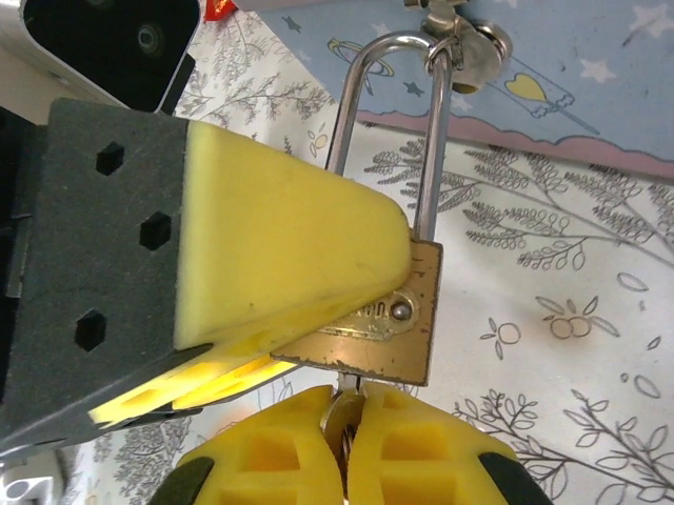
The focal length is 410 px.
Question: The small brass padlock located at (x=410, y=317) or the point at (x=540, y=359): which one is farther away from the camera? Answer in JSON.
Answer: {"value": "point at (x=540, y=359)"}

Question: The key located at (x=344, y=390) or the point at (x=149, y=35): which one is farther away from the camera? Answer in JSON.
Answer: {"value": "point at (x=149, y=35)"}

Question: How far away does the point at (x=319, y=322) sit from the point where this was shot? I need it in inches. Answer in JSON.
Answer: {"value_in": 2.7}

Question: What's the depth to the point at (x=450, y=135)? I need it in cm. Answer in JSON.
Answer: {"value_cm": 14.0}

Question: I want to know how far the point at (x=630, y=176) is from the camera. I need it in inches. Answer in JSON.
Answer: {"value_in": 4.1}

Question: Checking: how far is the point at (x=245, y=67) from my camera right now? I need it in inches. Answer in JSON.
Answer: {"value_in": 10.5}

